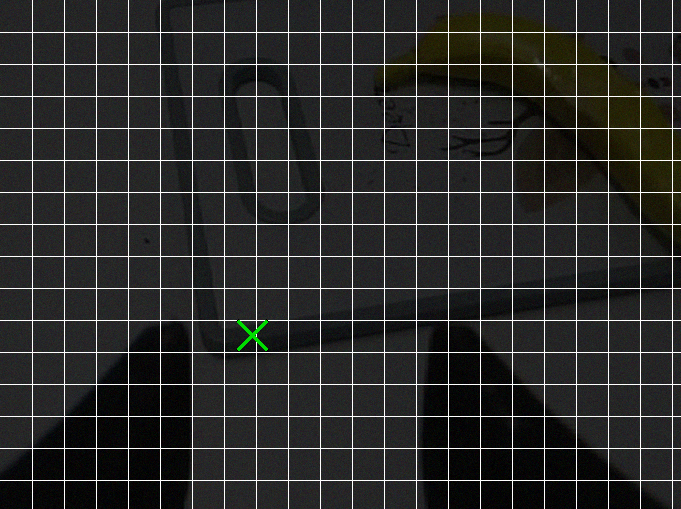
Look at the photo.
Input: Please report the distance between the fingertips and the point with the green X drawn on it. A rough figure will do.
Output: 25 cm
